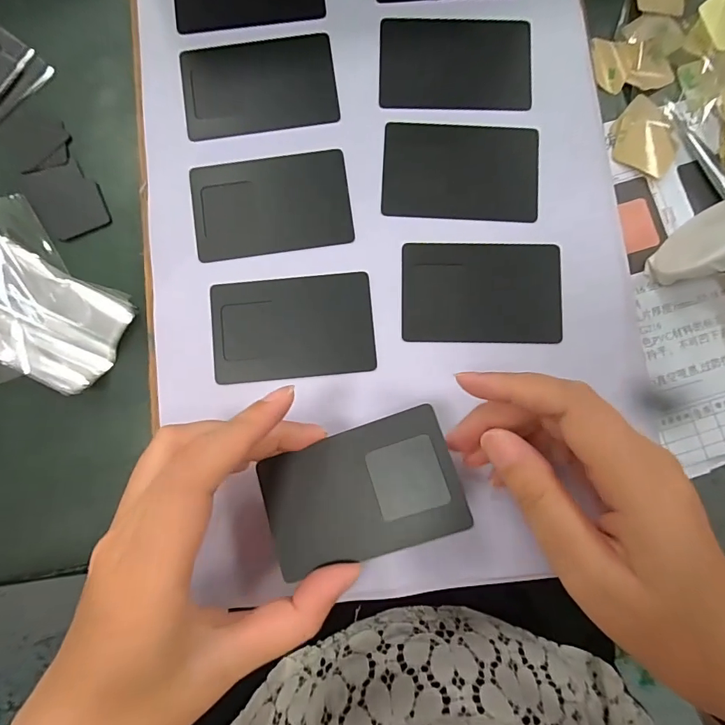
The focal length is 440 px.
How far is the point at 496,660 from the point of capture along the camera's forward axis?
308 mm

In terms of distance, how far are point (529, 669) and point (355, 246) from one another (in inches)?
12.40

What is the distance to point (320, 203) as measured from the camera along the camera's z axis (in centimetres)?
24.2

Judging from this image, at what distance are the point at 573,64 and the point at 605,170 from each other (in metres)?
0.063

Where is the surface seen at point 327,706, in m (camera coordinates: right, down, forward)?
(-0.024, 0.229, 0.292)

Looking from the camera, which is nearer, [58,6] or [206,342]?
[206,342]

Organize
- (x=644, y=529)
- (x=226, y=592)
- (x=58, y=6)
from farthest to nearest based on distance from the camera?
(x=58, y=6) → (x=226, y=592) → (x=644, y=529)

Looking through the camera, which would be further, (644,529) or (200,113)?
(200,113)

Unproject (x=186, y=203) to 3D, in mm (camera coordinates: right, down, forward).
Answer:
(-96, -87, 240)

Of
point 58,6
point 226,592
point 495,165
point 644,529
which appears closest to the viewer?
point 644,529

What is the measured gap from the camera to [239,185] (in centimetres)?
24.4

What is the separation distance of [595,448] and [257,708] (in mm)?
309

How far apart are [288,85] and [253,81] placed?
0.80 inches

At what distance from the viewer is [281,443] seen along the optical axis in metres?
0.186

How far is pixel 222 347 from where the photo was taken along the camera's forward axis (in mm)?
233

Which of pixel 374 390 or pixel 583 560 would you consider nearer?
pixel 583 560

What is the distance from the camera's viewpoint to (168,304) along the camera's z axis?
0.234 m

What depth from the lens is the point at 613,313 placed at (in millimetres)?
233

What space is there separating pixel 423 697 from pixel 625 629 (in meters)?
0.185

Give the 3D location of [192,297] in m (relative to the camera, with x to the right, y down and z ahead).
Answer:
(-0.091, -0.035, 0.234)

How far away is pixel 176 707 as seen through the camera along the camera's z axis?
0.158 meters

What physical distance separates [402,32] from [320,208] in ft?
0.372

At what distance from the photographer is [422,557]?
221mm
